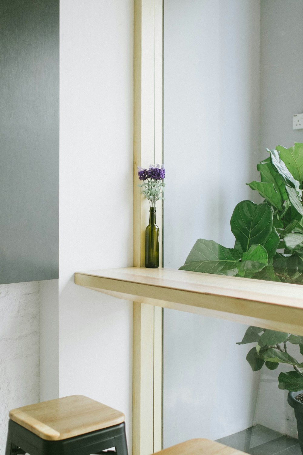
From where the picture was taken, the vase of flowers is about 2.86 m away.
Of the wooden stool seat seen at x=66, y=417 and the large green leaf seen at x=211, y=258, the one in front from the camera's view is the wooden stool seat.
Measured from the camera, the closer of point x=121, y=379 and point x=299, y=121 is point x=299, y=121.
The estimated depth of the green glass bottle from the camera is 2.88 m.
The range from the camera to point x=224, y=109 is 2.68 m.
